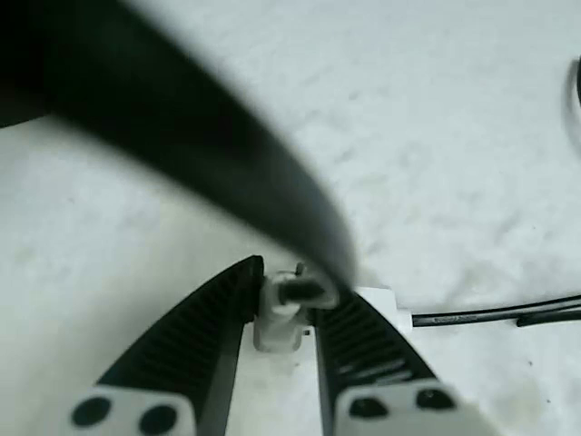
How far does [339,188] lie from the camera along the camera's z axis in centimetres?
22.6

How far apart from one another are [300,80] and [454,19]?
12.0 centimetres

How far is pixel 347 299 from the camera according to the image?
0.377 ft

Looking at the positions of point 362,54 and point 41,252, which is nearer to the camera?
point 41,252

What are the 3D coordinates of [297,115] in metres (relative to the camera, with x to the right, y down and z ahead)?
(0.007, -0.059, 0.253)

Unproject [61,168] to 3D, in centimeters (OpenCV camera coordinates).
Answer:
(-12.6, -2.5, 23.3)

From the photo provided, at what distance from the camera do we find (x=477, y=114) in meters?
0.25

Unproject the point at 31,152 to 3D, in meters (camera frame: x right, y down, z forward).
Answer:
(-0.147, -0.035, 0.239)

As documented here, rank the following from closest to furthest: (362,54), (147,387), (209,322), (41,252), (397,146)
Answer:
1. (147,387)
2. (209,322)
3. (41,252)
4. (397,146)
5. (362,54)

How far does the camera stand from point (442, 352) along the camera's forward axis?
0.19 m

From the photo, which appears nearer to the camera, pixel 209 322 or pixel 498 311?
pixel 209 322

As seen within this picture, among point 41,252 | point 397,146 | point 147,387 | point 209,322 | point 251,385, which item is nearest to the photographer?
point 147,387

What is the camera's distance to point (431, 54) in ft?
0.90

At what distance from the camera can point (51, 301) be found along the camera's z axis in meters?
0.20

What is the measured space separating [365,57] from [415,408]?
0.810ft

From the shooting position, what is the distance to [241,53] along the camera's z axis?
0.28 m

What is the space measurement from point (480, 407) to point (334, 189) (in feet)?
0.40

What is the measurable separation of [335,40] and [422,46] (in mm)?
58

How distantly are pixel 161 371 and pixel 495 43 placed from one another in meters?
0.29

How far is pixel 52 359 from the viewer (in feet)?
0.61

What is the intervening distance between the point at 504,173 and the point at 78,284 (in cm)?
23.1

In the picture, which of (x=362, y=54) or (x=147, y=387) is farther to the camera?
(x=362, y=54)

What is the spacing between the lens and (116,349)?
0.19 metres
